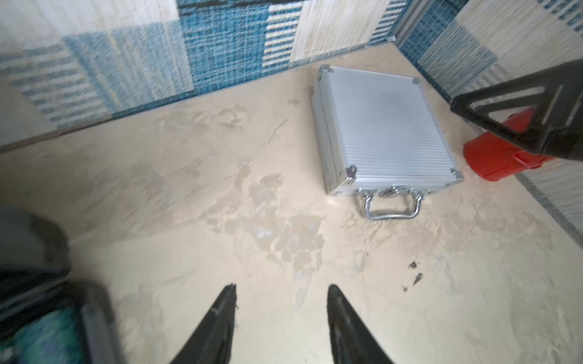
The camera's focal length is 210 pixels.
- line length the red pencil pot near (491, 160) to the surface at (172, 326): 56.5 centimetres.
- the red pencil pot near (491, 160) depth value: 40.5 centimetres.
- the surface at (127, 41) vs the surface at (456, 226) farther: The surface at (456, 226).
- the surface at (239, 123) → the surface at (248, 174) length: 8.4 centimetres.
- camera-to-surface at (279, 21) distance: 34.9 centimetres.
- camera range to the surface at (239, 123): 33.6 centimetres.
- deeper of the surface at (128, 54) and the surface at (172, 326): The surface at (128, 54).
